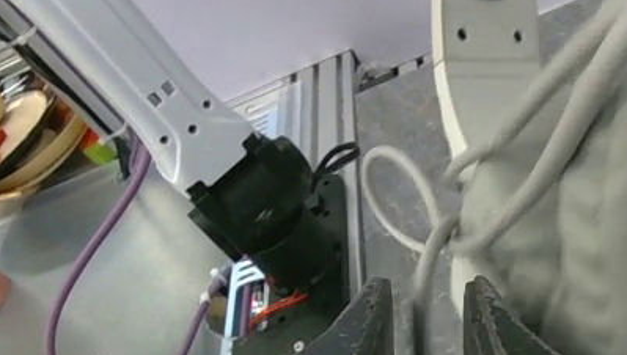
Could you tell me how far apart pixel column 546, row 10 and pixel column 464, row 118 really are?

602 mm.

Estimate the distance from the camera to pixel column 338, row 239.

576 mm.

For this photo, is pixel column 464, row 118 or pixel column 231, row 272 closer to the camera?

Pixel column 464, row 118.

